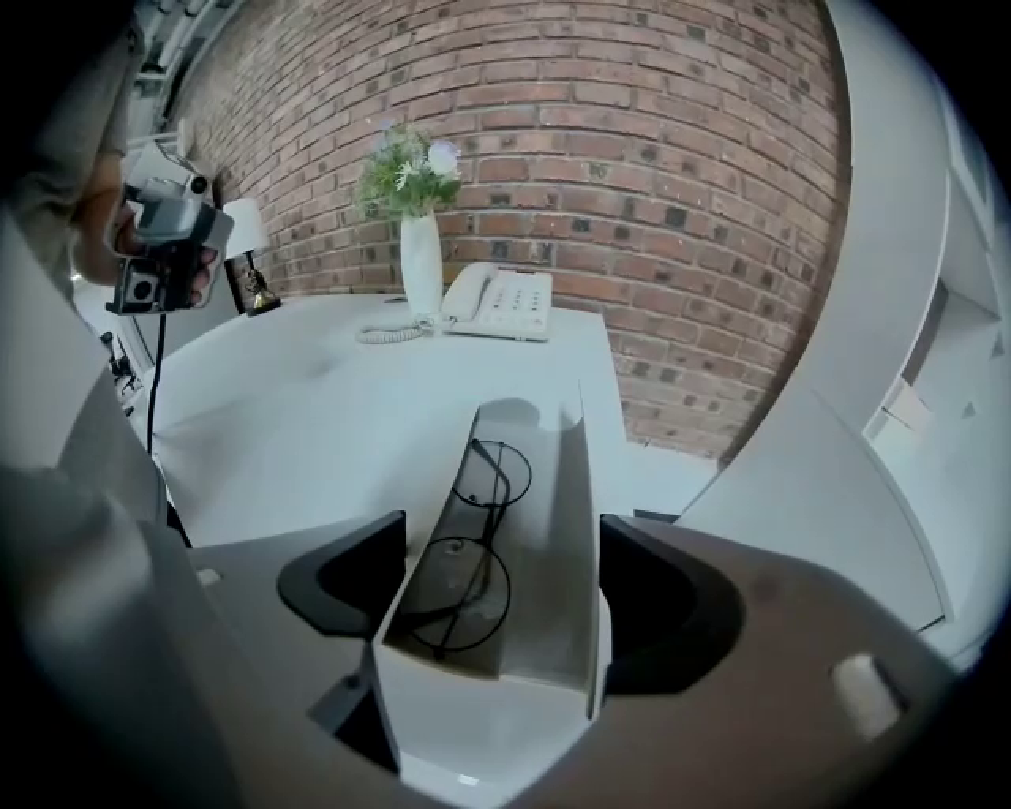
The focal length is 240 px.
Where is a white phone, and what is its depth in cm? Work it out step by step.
Pixel: (490, 302)
Edge pixels: (445, 296), (549, 305)
Apparent size = sqrt((549 - 445)^2 + (305 - 296)^2) = 104 px
Actual size: about 16.2 cm
Distance = focal length * actual size / apparent size = 240 * 16.2 / 104 = 37.4 cm
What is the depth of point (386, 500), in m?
0.142
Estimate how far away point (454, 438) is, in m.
0.188
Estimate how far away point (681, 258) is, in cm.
38.7
